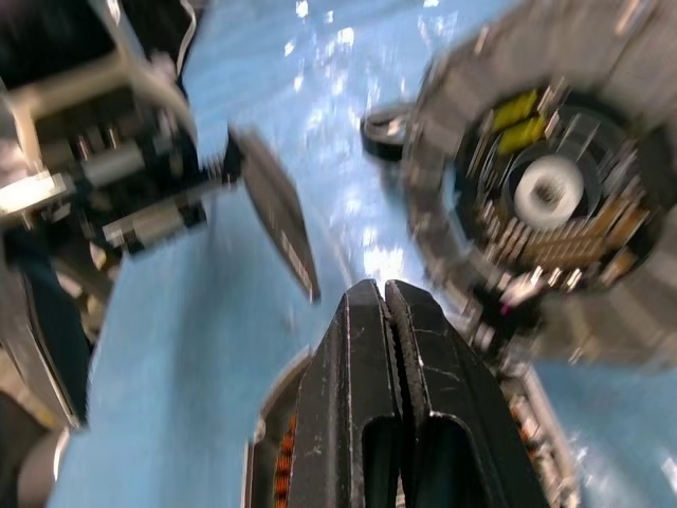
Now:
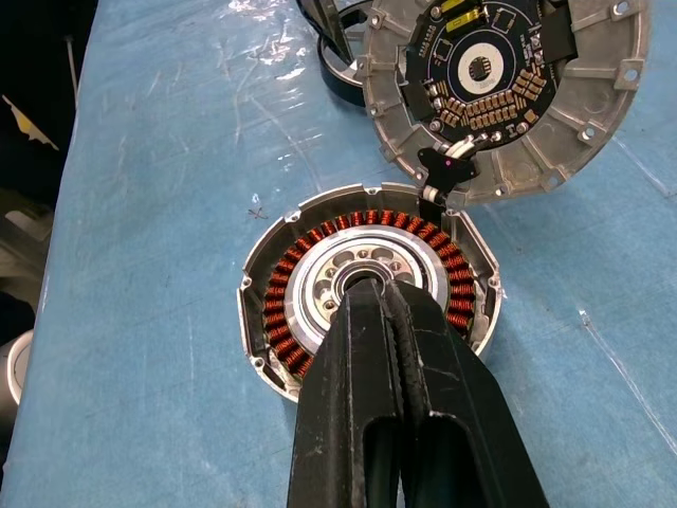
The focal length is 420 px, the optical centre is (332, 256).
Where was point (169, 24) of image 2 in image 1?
[231, 106]
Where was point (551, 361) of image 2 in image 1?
out of view
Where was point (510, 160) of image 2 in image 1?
[591, 317]
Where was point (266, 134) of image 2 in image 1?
[308, 229]
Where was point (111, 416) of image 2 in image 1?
out of view
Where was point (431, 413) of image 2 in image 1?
on the gripper
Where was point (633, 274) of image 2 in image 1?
out of view
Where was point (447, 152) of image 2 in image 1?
[503, 297]
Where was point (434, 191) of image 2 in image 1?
[489, 333]
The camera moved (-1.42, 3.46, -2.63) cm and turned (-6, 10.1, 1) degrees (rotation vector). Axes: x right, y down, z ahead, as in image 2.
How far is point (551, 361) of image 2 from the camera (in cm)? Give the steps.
Same point in image 1: out of view, so can't triangulate
Estimated depth: about 14.5 cm
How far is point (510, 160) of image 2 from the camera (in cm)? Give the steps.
Same point in image 1: (591, 317)
Lens distortion: small
Corrected for the turn = (591, 317) rotated by (6, -10.1, -1) degrees = (497, 266)
Disparity in y = 266 - 160 = 106 px
Pixels from centre = 266 - 256 = 10 px
Depth = (focal length * move down - pixels from centre * move ahead) / disparity = (420 * 3.46 - 10 * (-2.63)) / 106 = (1453.2 - (-26.3)) / 106 = 1479.5 / 106 = 14.0 cm
